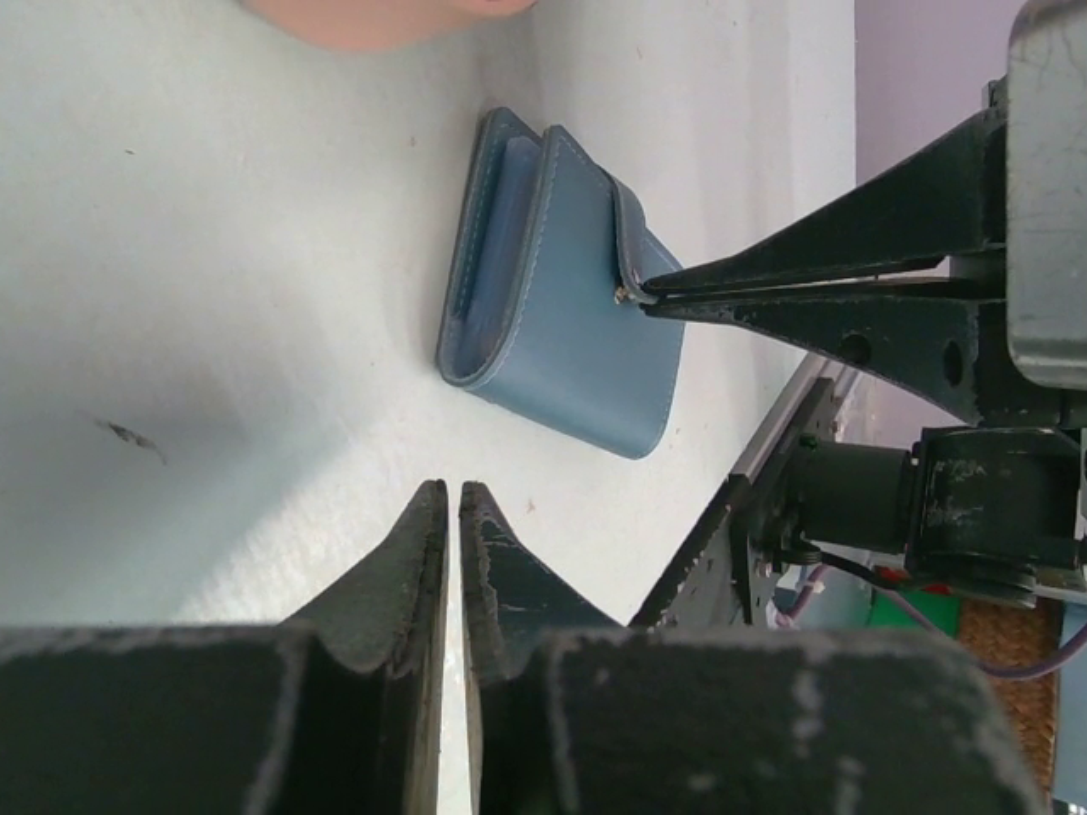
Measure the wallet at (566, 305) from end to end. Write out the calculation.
Actual size ≈ 7.5 cm
Edge pixels: (544, 424), (594, 162)
Apparent size = √((594 - 544)² + (424 - 162)²) = 267 px
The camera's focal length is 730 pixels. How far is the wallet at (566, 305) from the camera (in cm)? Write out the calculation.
Distance from the camera = focal length · actual size / apparent size = 730 · 7.5 / 267 = 20.5 cm
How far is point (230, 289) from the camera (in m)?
0.14
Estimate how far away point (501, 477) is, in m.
0.22
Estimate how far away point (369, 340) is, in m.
0.17
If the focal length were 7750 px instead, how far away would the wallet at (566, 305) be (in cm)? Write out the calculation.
Distance from the camera = focal length · actual size / apparent size = 7750 · 7.5 / 267 = 217.7 cm
